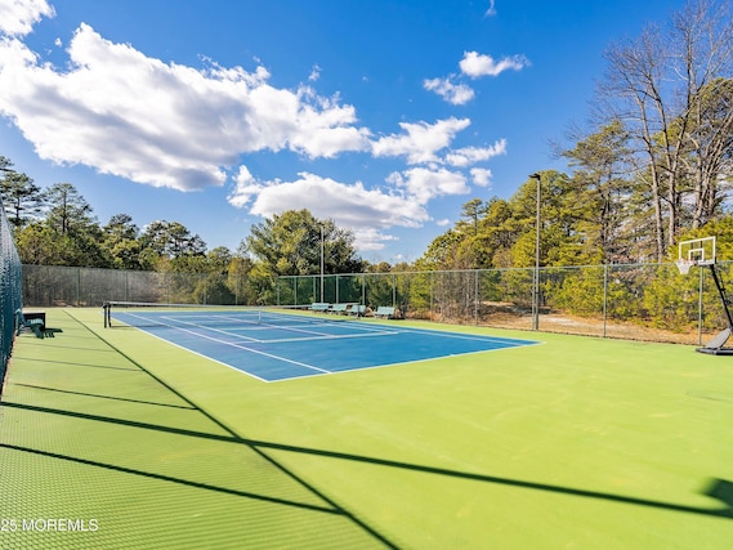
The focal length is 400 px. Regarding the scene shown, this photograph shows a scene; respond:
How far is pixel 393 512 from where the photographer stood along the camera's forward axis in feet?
8.78

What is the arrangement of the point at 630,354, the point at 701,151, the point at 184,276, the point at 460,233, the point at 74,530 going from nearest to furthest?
the point at 74,530
the point at 630,354
the point at 701,151
the point at 184,276
the point at 460,233

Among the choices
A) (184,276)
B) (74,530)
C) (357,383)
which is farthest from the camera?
(184,276)

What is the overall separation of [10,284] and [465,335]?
1271 cm

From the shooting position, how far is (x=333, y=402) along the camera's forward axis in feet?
17.3

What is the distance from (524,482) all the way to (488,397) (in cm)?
248

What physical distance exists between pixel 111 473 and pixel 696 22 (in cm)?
2515

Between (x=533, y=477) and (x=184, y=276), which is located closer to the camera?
(x=533, y=477)

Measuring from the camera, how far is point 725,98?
1775cm

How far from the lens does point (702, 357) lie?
914cm

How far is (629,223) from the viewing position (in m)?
24.1

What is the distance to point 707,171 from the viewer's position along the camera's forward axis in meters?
18.4

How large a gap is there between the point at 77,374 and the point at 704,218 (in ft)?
82.7

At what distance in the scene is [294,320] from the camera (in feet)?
61.8

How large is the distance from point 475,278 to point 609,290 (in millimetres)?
5251

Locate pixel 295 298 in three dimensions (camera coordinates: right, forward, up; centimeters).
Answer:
(-486, 2790, -161)

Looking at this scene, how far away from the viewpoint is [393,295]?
68.9ft

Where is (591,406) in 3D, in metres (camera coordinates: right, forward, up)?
(2.95, 5.11, -1.72)

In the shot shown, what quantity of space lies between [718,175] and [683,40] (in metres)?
6.82

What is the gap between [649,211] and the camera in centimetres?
2330

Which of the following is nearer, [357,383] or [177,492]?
[177,492]

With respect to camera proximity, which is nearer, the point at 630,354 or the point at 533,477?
the point at 533,477

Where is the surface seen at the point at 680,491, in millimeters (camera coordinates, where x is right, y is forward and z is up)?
(2394, 2947, -1648)
